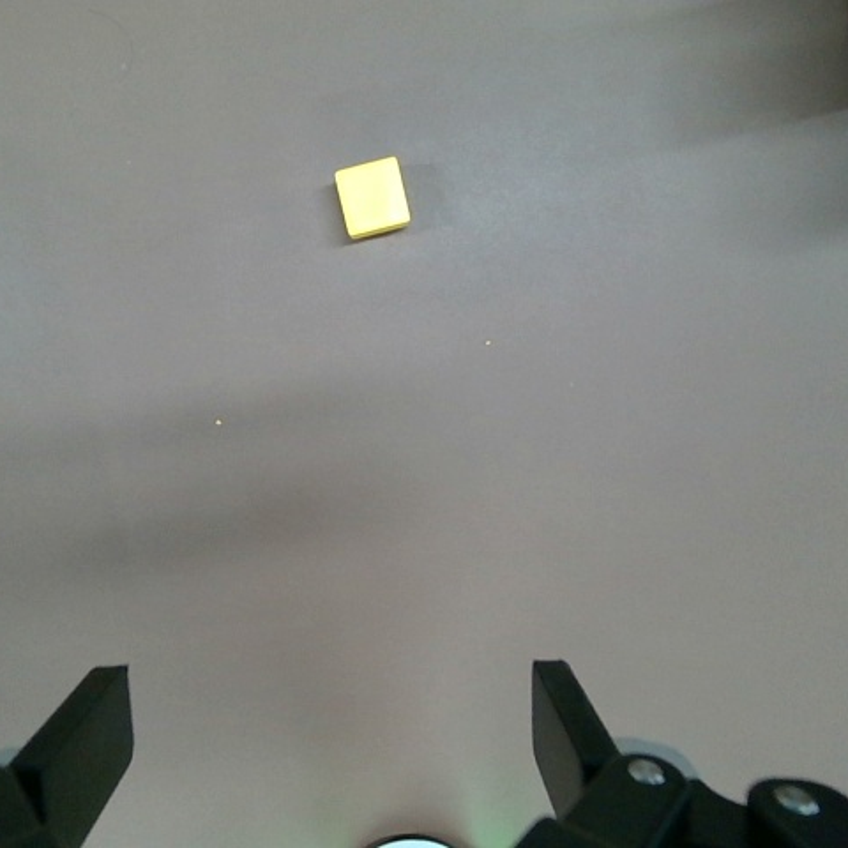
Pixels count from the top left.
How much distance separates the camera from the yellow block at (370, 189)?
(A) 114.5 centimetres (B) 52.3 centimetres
B

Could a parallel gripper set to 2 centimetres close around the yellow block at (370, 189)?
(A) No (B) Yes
A

